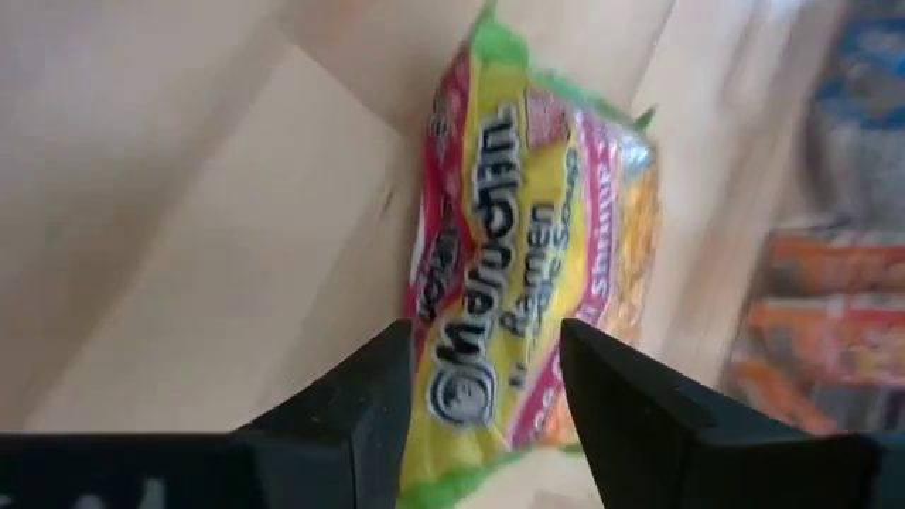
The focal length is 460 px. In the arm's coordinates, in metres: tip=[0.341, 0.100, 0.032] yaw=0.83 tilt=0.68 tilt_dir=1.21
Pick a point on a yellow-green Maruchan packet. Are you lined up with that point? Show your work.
Yellow-green Maruchan packet: pixel (539, 221)
Spot straight below the gripper: (435, 315)
Gap right in the picture ~ 0.025 m
Gap up in the picture ~ 0.027 m
Picture right, in the arm's axes = (cos(yaw), sin(yaw)) = (cos(0.83), sin(0.83)) = (0.675, 0.738)
Picture up, in the arm's axes = (-sin(yaw), cos(yaw)) = (-0.738, 0.675)
Move = gap right * picture right + gap up * picture up = 0.025 * (0.675, 0.738) + 0.027 * (-0.738, 0.675) = (-0.003, 0.037) m
Goal = tip + move = (0.341, 0.100) + (-0.003, 0.037) = (0.338, 0.137) m
Length of the move = sqrt((-0.003)**2 + 0.037**2) = 0.037 m
Lined up (within 0.02 m)? 0.037 >= 0.02, so no
